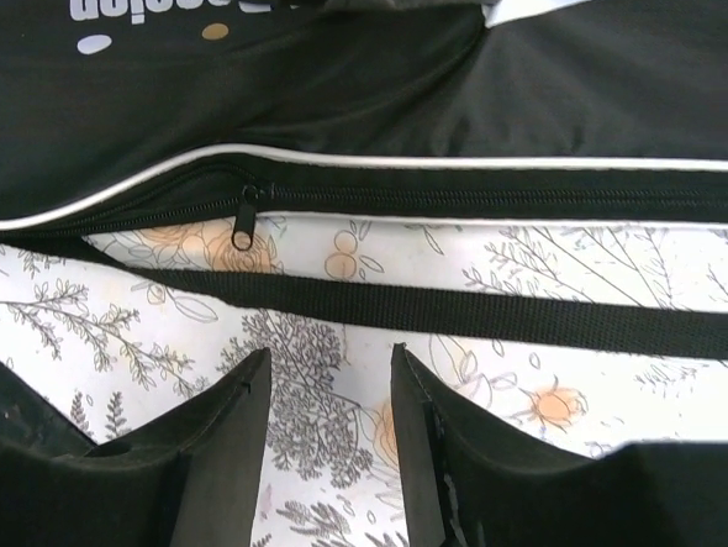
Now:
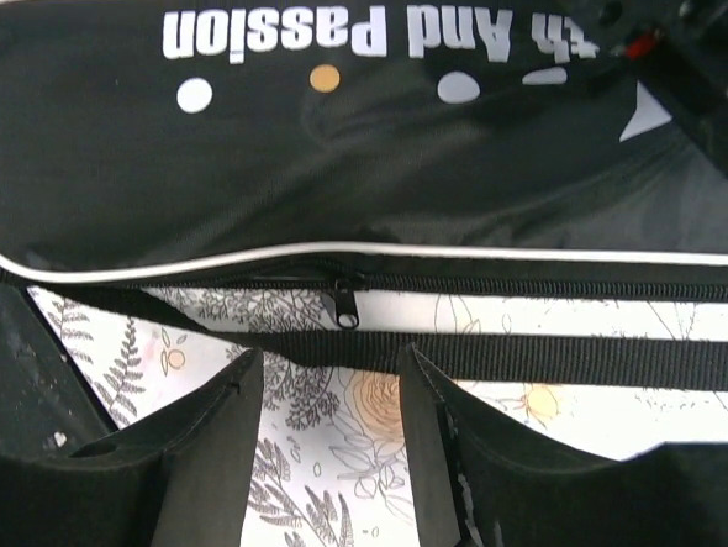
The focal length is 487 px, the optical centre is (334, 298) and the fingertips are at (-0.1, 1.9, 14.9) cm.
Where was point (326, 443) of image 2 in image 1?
[372, 493]
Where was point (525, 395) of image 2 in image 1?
[534, 405]
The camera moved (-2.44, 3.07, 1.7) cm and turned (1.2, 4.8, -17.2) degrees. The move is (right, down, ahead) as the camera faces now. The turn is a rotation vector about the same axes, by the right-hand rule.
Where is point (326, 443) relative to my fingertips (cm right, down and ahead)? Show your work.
Match in image 1: (372, 493)
Lens distortion: small
With the camera's turn undone = (372, 493) rotated by (-1.2, -4.8, 17.2) degrees = (270, 502)
Disparity in y = 502 - 443 = 59 px
Pixels from centre = 502 - 298 = 204 px
Depth = (focal length * move down - pixels from centre * move ahead) / disparity = (487 * 3.07 - 204 * 1.7) / 59 = (1495.09 - 346.8) / 59 = 1148.29 / 59 = 19.5 cm
Right of the camera = (x - centre x) * depth / focal length = (326 - 334) * 19.5 / 487 = -0.3 cm
Down from the camera = (y - centre y) * depth / focal length = (443 - 298) * 19.5 / 487 = 5.8 cm
From the fingertips = (right, down, depth) - fingertips = (-0.3, 5.8, 19.5) - (-0.1, 1.9, 14.9) = (-0.2, 3.9, 4.6) cm
Between the fingers? no
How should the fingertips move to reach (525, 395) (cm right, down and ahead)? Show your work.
Match in image 1: (534, 405)
Lens distortion: small
With the camera's turn undone = (534, 405) rotated by (-1.2, -4.8, 17.2) degrees = (449, 460)
Disparity in x = 449 - 525 = -76 px
Pixels from centre = 449 - 334 = 115 px
Depth = (focal length * move right - pixels from centre * move ahead) / disparity = (487 * (-2.44) - 115 * 1.7) / (-76) = (-1188.28 - 195.5) / (-76) = -1383.78 / (-76) = 18.2 cm
Right of the camera = (x - centre x) * depth / focal length = (525 - 334) * 18.2 / 487 = 7.1 cm
Down from the camera = (y - centre y) * depth / focal length = (395 - 298) * 18.2 / 487 = 3.6 cm
From the fingertips = (right, down, depth) - fingertips = (7.1, 3.6, 18.2) - (-0.1, 1.9, 14.9) = (7.2, 1.7, 3.3) cm
Between the fingers? no
